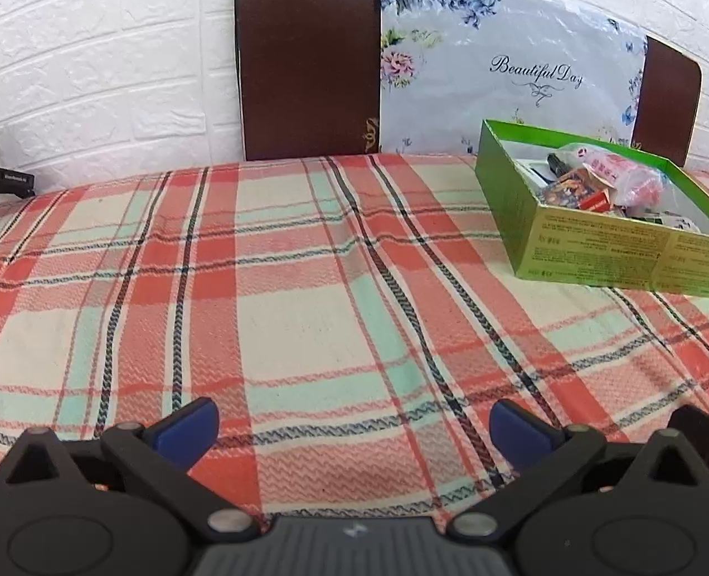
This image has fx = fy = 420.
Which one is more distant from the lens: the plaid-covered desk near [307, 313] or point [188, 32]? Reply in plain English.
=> Checking the plaid-covered desk near [307, 313] against point [188, 32], the farther from the camera turns out to be point [188, 32].
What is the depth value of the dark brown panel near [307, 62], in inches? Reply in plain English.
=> Seen from the camera, the dark brown panel near [307, 62] lies at a depth of 17.5 in.
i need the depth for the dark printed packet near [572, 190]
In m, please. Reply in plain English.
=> The range from the camera to the dark printed packet near [572, 190] is 0.320 m.
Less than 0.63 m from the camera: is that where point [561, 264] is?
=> yes
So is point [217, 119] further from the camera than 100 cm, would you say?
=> no
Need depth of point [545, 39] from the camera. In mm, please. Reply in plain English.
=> Point [545, 39] appears at a camera distance of 468 mm.
